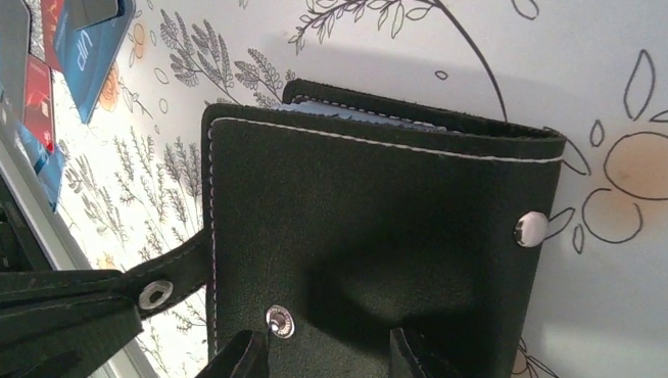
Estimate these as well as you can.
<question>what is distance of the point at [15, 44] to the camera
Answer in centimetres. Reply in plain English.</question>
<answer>It's roughly 28.6 centimeters from the lens.</answer>
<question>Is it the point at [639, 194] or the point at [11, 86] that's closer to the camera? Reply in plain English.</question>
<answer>The point at [639, 194] is in front.</answer>
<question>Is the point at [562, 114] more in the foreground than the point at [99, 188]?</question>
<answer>yes</answer>
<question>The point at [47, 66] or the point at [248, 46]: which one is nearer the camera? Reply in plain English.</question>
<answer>The point at [248, 46] sits closer.</answer>
